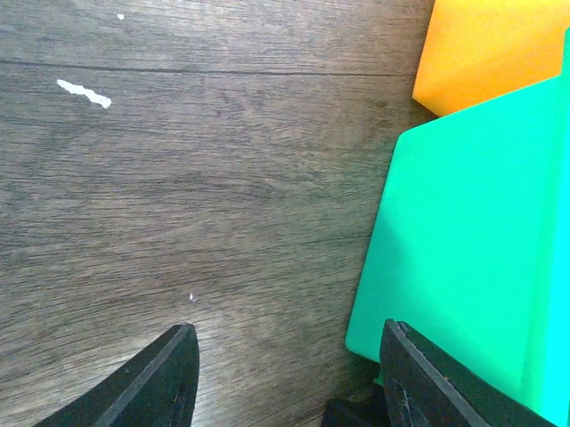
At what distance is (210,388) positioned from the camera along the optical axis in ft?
0.39

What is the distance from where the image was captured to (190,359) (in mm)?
88

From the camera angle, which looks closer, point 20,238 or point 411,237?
point 20,238

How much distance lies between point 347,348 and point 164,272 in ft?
0.27

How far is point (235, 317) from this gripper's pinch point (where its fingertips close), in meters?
0.04

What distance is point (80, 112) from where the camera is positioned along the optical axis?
106 mm

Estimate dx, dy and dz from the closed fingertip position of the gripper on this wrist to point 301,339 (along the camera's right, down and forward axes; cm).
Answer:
(0.4, 1.4, 4.2)

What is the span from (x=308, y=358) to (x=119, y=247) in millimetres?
82

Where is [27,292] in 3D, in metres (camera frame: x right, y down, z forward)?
(-0.073, 0.021, 0.097)

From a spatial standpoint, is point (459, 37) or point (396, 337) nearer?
point (396, 337)

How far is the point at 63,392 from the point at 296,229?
0.09 m

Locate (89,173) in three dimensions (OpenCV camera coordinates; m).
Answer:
(-0.061, -0.013, 0.106)

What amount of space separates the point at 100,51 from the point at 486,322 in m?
0.14

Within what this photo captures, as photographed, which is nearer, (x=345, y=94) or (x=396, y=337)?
(x=396, y=337)

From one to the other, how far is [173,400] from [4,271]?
2.37 inches

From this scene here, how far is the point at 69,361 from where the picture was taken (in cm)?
10.0

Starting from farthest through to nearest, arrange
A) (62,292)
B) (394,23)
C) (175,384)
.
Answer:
1. (394,23)
2. (62,292)
3. (175,384)

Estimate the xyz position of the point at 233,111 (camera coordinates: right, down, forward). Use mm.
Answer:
(-20, -39, 130)

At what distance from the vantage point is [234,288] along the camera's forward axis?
12.5 centimetres

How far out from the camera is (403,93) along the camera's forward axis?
0.17m

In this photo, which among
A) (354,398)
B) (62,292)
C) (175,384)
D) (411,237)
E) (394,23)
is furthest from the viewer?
(394,23)

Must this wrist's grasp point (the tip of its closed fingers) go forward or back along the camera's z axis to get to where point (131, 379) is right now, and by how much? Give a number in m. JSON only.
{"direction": "back", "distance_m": 0.032}

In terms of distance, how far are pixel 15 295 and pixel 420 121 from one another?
0.587 feet

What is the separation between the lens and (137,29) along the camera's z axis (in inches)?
4.53

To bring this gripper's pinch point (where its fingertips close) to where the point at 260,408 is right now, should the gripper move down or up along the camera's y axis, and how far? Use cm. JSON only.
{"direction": "down", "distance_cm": 3.6}

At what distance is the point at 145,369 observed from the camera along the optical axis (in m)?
0.07

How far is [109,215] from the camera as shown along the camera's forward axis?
4.24 inches
